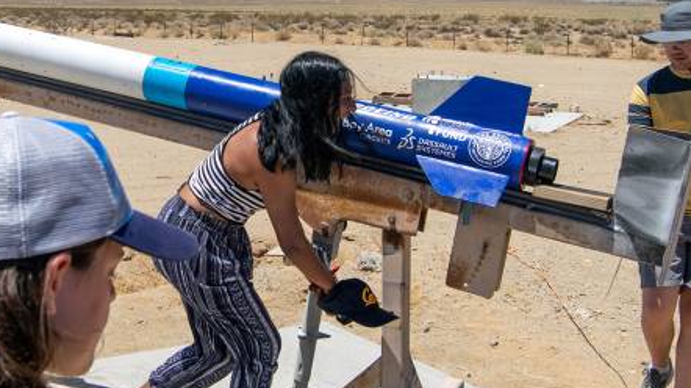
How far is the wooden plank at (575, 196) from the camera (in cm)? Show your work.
Edges: (529, 187), (611, 203)
Real size ≈ 29.3 cm
Size in pixels = √((611 - 529)² + (203 - 187)²) = 84 px
Focal length ≈ 1050 px
Depth = focal length · real size / size in pixels = 1050 · 29.3 / 84 = 366.2 cm
